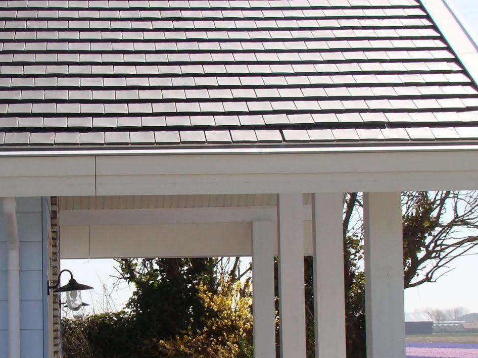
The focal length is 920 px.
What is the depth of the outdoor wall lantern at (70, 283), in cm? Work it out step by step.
Opposite edges: (48, 291), (92, 287)
True size ≈ 34.7 cm
Apparent size = √((92 - 48)² + (291 - 287)²) = 44 px
Depth = focal length · true size / apparent size = 920 · 34.7 / 44 = 725.5 cm
